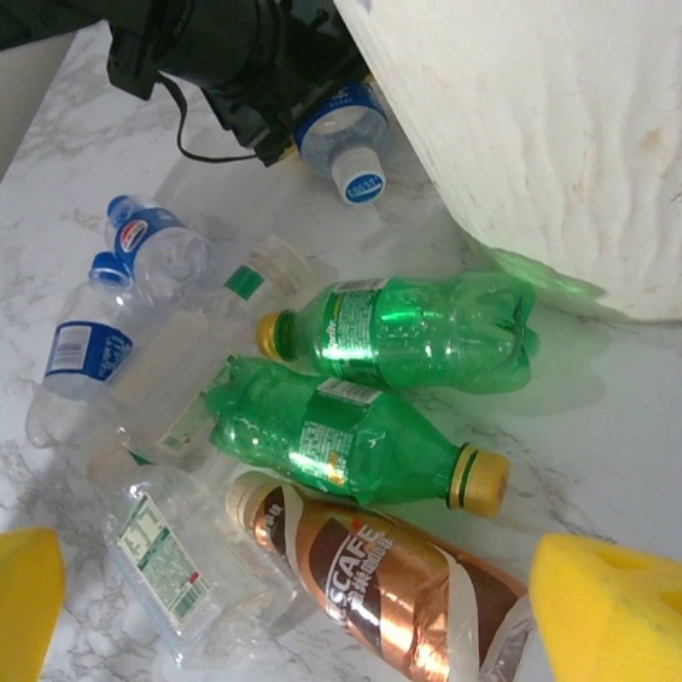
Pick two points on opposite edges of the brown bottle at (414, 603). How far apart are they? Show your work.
True size ≈ 15.8 cm
Endpoints: (229, 511), (519, 656)
Size in the image = √((519 − 229)² + (656 − 511)²) = 324 px
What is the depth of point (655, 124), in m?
0.151
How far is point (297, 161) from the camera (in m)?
0.437
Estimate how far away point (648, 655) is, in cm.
6.4
